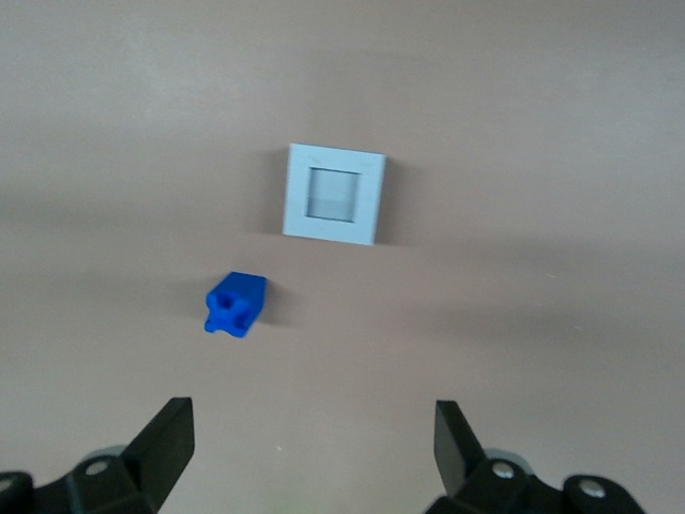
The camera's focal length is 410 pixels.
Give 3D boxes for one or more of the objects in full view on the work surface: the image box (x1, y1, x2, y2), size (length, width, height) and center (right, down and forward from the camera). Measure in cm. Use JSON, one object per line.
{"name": "blue plastic block", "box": [204, 272, 267, 337], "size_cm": [5.2, 4.5, 8.7], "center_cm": [-11.9, 5.0, 47.6]}

